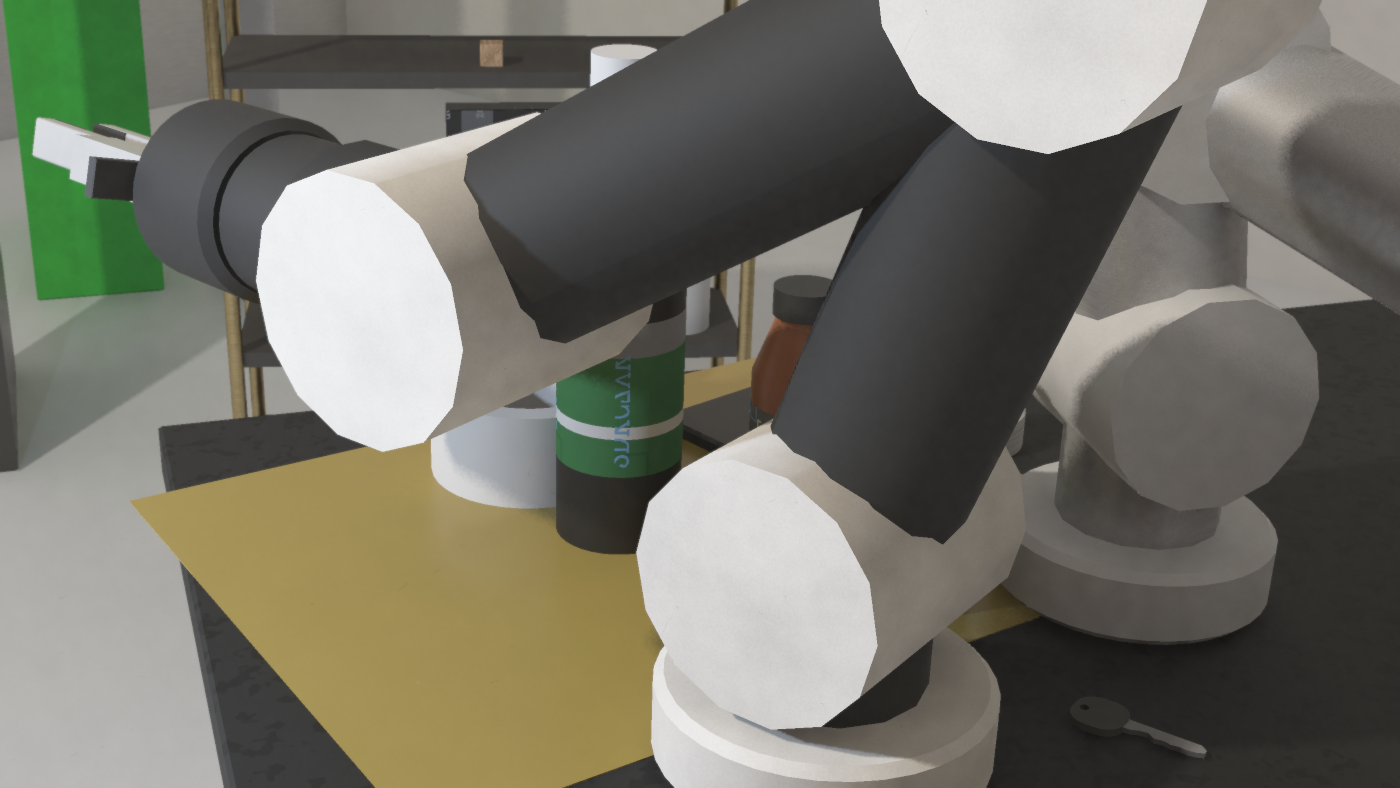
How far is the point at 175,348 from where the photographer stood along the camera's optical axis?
2922 millimetres

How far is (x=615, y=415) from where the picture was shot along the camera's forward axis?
32.40 inches

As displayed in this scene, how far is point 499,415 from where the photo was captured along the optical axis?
877 mm

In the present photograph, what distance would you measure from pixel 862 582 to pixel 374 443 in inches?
7.17

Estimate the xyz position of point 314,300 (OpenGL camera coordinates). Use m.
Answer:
(-0.137, 0.033, -0.643)

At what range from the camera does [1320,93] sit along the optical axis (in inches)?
27.03

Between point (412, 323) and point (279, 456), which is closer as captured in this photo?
point (412, 323)

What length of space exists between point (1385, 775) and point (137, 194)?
55.6cm

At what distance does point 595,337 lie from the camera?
67.3 centimetres

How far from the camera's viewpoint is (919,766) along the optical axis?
64.2 centimetres

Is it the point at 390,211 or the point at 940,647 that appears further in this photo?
the point at 940,647

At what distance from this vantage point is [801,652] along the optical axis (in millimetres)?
625

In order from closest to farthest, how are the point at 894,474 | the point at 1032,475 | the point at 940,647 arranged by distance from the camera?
the point at 894,474, the point at 940,647, the point at 1032,475

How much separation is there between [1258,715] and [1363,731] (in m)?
0.041

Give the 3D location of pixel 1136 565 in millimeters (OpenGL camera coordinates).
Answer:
(188, -74, -782)

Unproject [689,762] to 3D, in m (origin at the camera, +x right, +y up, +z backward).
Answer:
(-0.004, -0.134, -0.661)

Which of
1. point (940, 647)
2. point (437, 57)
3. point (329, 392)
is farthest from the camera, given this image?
point (437, 57)

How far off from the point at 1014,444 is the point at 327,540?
36.4cm

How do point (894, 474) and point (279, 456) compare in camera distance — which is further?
point (279, 456)

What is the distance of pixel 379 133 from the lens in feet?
13.740

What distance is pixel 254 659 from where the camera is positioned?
0.756 m

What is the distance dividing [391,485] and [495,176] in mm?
326

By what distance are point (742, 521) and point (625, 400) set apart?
207 millimetres
